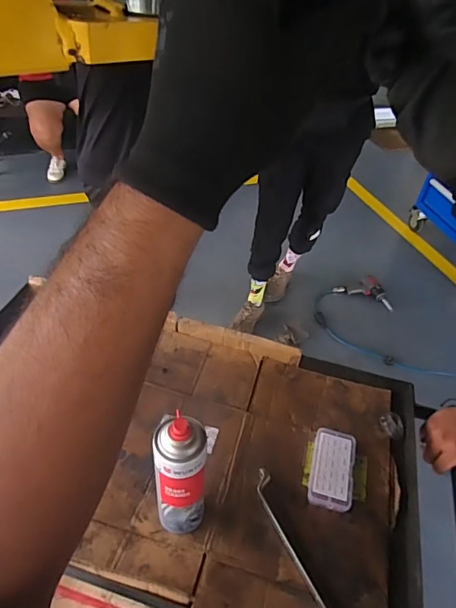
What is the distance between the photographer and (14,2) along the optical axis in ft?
0.92

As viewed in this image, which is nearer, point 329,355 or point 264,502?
point 264,502

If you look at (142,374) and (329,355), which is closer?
(142,374)

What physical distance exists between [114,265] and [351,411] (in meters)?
0.70

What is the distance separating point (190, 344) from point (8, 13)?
656 millimetres

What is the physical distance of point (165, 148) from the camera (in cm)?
19.5

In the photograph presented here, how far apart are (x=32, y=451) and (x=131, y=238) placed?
10.4 cm

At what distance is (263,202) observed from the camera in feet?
5.94

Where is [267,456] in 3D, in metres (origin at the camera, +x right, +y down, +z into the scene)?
(0.065, 0.251, 0.728)

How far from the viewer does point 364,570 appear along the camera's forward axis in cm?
61.8

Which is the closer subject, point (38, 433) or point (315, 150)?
point (38, 433)

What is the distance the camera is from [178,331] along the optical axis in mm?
892

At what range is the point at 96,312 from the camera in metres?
0.20

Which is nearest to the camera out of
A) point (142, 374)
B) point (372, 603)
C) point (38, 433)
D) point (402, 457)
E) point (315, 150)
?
point (38, 433)

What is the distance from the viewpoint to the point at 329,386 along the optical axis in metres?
0.84

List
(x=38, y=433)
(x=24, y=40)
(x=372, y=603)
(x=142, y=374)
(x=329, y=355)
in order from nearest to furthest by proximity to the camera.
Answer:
1. (x=38, y=433)
2. (x=142, y=374)
3. (x=24, y=40)
4. (x=372, y=603)
5. (x=329, y=355)

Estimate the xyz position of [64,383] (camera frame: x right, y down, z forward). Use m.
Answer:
(-0.074, 0.036, 0.201)

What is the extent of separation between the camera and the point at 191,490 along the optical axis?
1.834ft

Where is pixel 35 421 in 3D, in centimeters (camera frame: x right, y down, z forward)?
(-8.6, 5.2, 19.7)

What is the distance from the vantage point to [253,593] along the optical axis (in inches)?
23.12

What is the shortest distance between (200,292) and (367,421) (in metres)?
1.59

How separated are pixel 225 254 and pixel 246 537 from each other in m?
1.72

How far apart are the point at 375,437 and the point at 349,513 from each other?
5.66 inches
